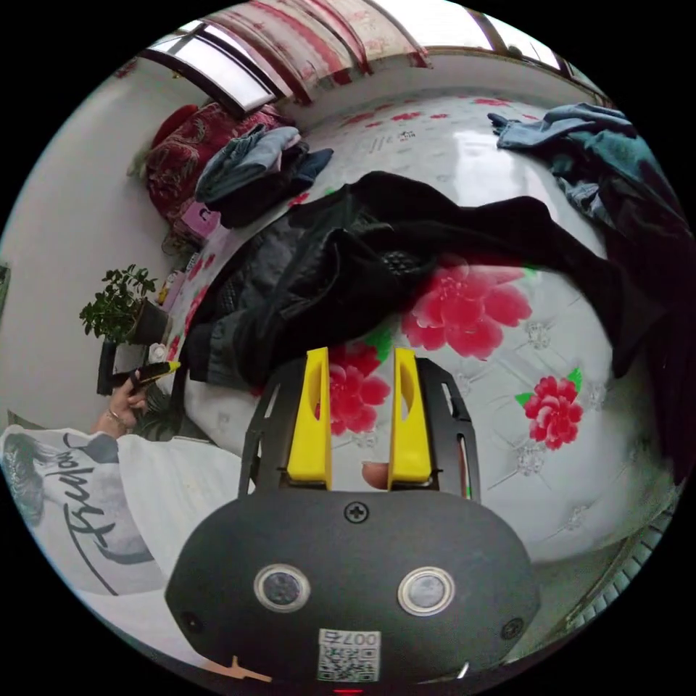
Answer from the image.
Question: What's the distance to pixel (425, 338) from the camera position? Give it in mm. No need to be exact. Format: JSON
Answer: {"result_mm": 285}

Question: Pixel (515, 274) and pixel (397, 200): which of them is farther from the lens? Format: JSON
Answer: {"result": "pixel (397, 200)"}

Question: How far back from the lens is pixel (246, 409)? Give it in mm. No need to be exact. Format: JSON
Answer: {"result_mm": 406}

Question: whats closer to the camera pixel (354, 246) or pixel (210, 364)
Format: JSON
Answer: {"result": "pixel (354, 246)"}

